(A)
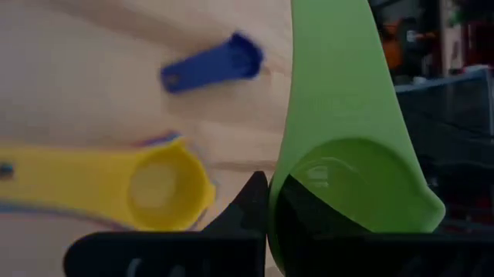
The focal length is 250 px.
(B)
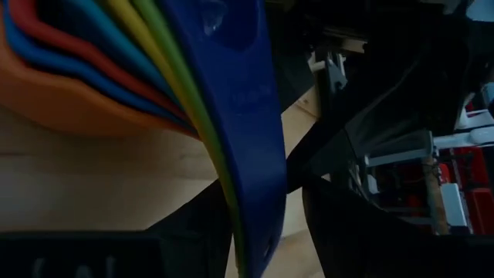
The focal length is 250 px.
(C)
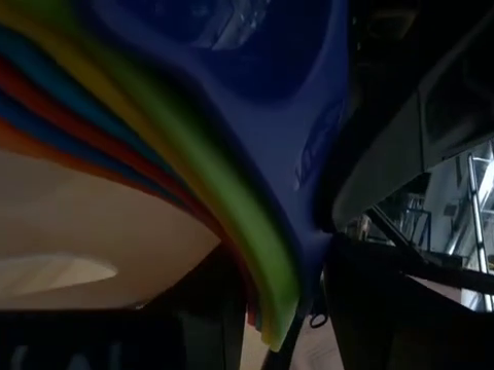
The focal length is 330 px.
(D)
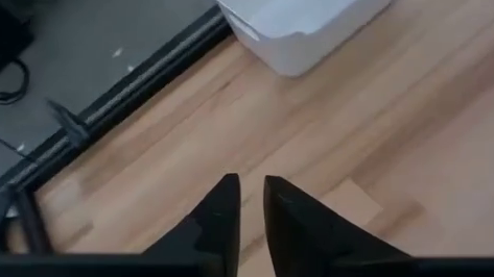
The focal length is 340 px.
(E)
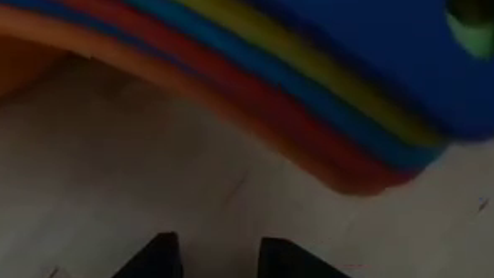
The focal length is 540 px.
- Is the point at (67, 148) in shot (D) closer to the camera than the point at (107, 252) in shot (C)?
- Nope
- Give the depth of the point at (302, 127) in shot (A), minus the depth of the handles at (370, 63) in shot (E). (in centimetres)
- 3.0 cm
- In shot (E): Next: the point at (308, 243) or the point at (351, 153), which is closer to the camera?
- The point at (351, 153)
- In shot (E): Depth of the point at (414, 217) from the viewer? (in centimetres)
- 11.3 cm
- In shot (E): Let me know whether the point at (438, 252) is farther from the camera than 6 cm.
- Yep
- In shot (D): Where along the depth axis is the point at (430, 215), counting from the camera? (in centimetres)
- 30.5 cm
